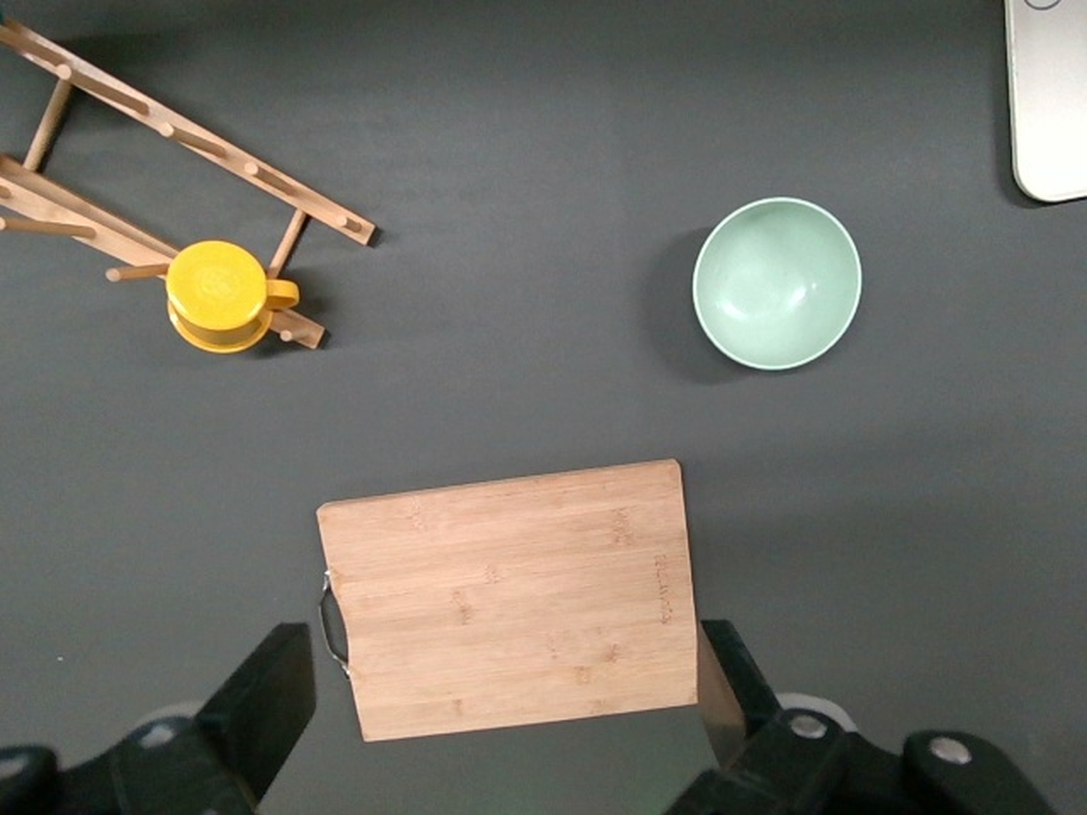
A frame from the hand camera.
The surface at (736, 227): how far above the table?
0.031 meters

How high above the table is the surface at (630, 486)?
0.015 meters

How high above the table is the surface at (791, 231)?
0.028 meters

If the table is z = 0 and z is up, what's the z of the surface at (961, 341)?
0.000 meters

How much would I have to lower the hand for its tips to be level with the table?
0.436 meters

